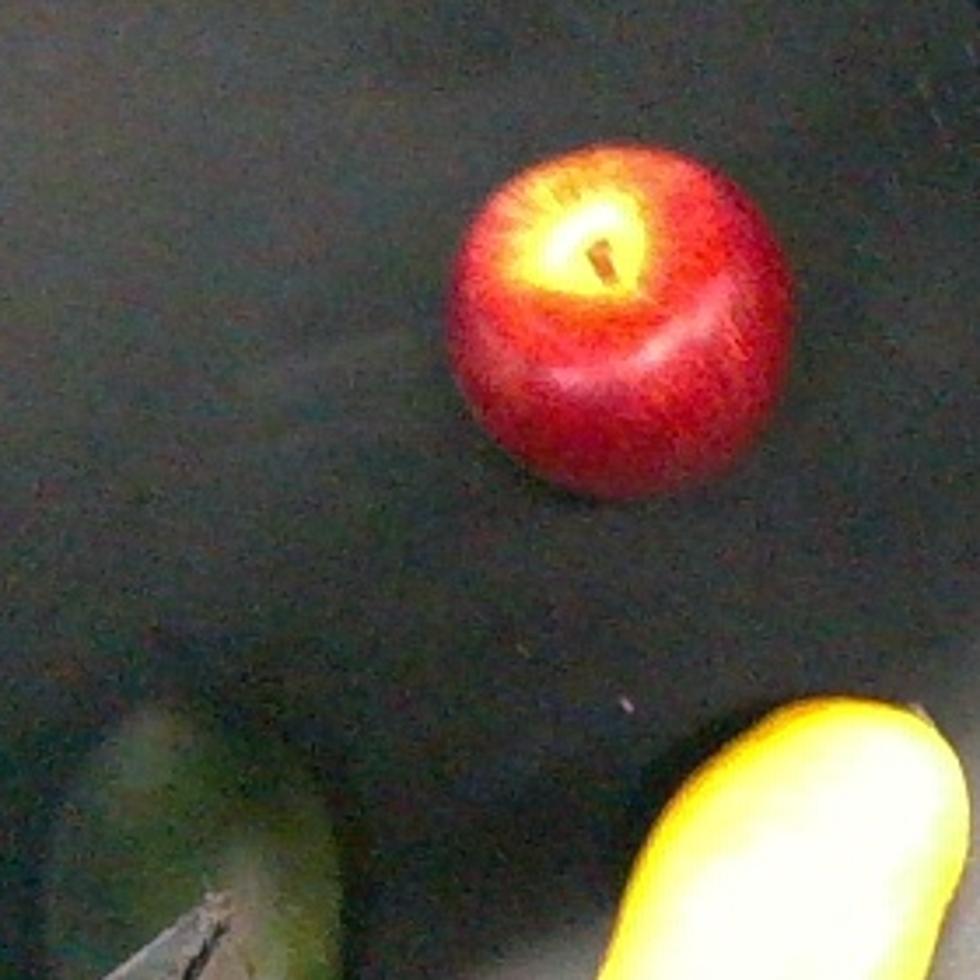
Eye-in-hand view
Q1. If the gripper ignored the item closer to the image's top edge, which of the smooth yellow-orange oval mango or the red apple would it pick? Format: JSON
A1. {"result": "the smooth yellow-orange oval mango"}

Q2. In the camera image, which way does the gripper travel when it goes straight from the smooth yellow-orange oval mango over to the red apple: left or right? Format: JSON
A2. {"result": "left"}

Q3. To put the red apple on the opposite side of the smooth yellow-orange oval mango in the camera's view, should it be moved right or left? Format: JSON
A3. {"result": "right"}

